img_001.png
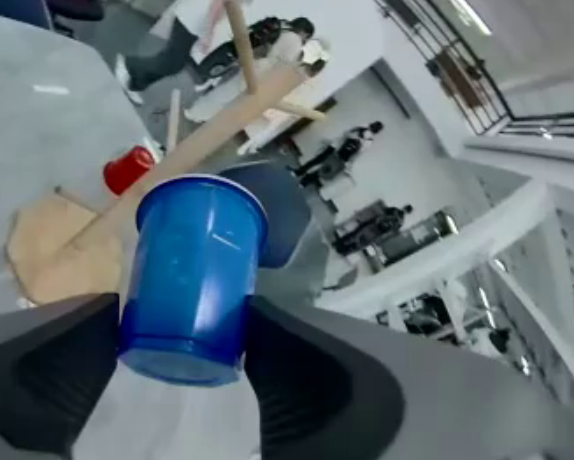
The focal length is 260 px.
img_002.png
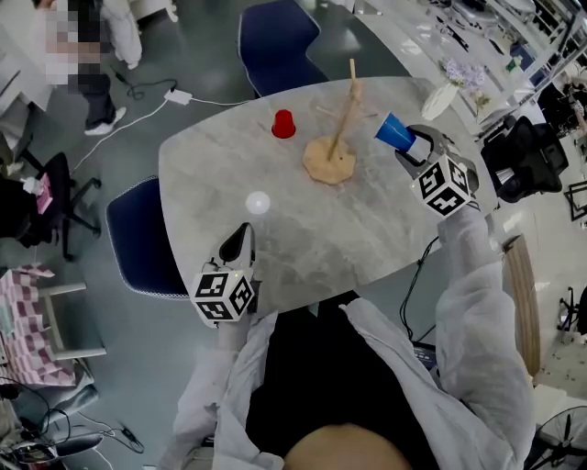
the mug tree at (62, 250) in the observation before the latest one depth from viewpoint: 25 cm
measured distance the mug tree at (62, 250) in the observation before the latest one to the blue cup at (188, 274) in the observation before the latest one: 28 cm
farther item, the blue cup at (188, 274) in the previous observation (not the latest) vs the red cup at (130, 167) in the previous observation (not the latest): the red cup
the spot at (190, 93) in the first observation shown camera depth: 270 cm
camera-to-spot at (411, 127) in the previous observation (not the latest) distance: 488 cm
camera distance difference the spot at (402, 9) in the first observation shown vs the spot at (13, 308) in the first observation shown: 354 cm
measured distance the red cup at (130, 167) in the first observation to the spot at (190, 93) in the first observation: 291 cm
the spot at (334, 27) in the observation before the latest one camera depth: 269 cm
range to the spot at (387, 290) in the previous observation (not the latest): 250 cm
